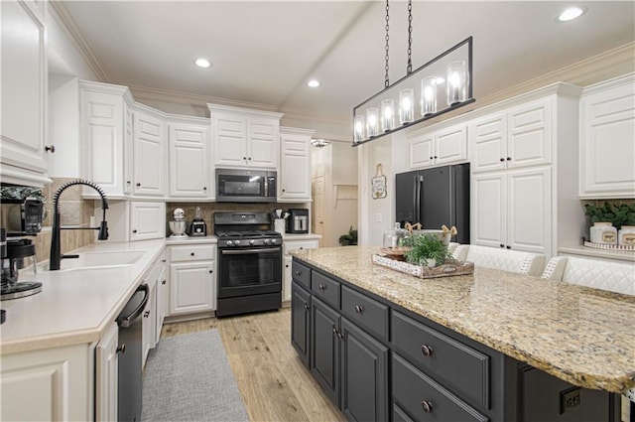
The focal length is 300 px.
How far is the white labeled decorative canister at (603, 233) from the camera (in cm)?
270.4
